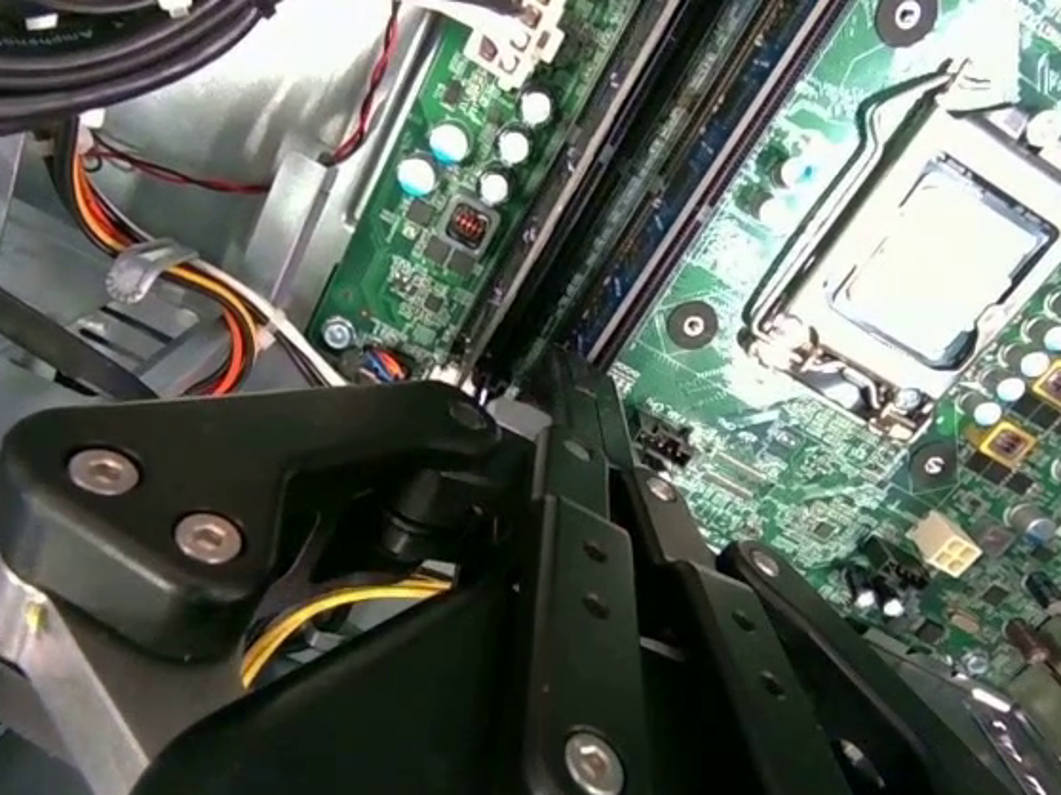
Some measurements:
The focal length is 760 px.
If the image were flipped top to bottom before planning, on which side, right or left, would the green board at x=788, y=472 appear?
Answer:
Right.
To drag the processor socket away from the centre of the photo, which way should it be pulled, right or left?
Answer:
Right.
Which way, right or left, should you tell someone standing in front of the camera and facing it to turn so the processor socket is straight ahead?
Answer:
Left.
